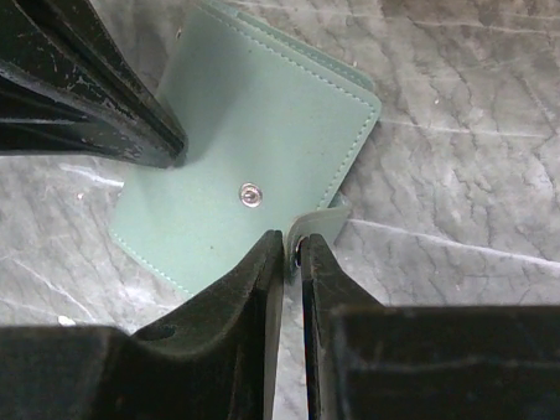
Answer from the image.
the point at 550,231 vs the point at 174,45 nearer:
The point at 550,231.
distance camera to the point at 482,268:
17.1 cm.
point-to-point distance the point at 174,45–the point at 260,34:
4.3 cm.
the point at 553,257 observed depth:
16.2 cm.
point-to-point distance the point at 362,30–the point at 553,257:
10.2 cm.
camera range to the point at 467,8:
14.9 cm.
